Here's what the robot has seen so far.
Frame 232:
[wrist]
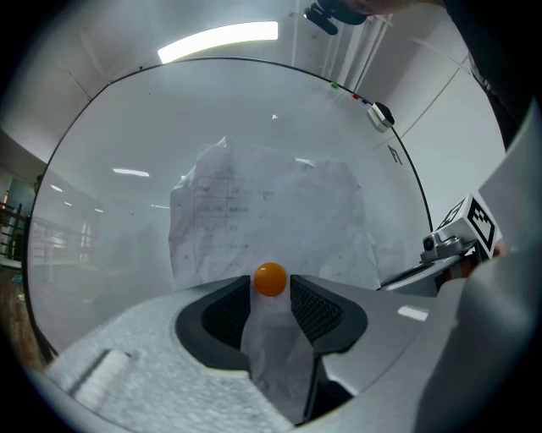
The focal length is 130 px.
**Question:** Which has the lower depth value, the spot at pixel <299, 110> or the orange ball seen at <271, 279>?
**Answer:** the orange ball seen at <271, 279>

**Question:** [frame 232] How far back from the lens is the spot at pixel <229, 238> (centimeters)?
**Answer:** approx. 10.9cm

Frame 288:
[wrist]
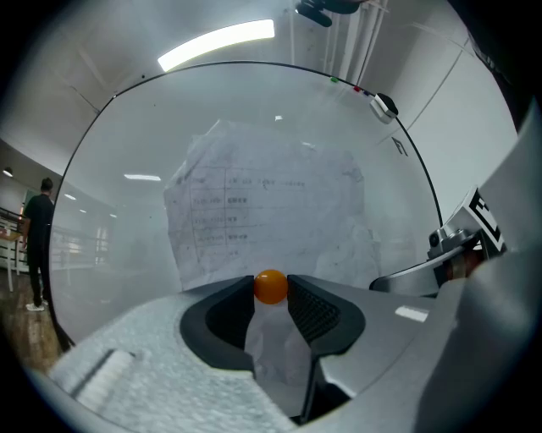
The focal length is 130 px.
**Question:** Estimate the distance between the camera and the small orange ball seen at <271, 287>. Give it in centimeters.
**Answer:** approx. 9.8cm

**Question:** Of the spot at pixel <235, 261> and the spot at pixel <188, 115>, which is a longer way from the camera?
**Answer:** the spot at pixel <188, 115>

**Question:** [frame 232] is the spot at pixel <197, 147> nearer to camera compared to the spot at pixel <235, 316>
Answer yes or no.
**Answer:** no

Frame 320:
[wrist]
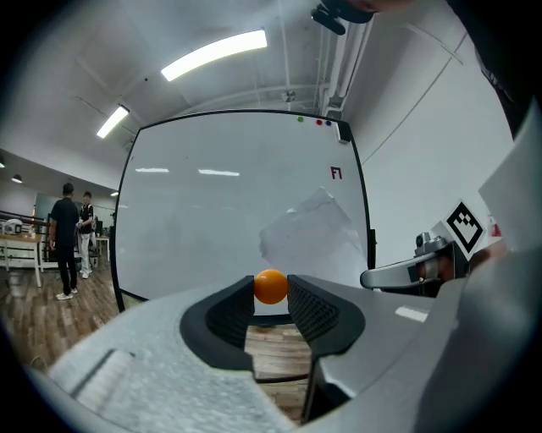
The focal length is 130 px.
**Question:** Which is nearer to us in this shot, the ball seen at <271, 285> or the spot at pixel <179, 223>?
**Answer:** the ball seen at <271, 285>

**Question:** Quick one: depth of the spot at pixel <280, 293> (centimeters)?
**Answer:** approx. 9.7cm

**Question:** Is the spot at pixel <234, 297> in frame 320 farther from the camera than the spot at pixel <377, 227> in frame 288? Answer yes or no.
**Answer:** no

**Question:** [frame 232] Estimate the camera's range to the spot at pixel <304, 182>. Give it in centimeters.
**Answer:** approx. 13.6cm

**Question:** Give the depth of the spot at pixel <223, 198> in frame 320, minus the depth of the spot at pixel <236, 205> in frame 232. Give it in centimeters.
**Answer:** 33.7cm

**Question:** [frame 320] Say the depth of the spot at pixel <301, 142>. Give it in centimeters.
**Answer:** approx. 51.3cm

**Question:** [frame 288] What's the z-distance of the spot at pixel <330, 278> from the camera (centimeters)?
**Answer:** approx. 13.0cm

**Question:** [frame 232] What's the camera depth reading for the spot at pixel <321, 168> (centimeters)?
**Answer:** approx. 14.0cm

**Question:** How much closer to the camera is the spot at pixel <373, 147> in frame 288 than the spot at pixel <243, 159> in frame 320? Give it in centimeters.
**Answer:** 26.7cm

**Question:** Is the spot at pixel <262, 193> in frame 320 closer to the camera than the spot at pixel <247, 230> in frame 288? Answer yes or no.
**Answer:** no

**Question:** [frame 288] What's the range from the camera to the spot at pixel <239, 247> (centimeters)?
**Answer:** approx. 12.9cm

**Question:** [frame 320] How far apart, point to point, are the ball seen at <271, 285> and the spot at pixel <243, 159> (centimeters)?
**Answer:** approx. 48.7cm

